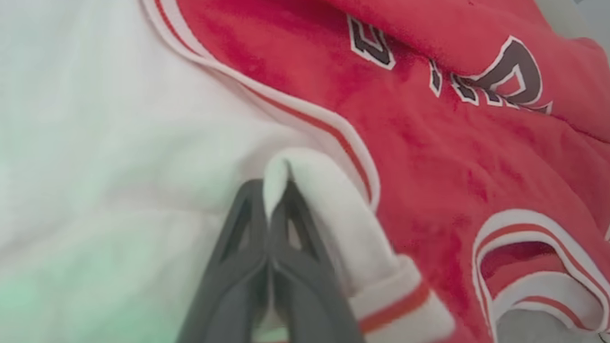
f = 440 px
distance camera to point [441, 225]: 163 millimeters
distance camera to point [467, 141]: 191 millimeters
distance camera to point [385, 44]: 181 millimeters
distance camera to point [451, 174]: 175 millimeters
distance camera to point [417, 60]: 187 millimeters
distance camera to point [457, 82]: 203 millimeters
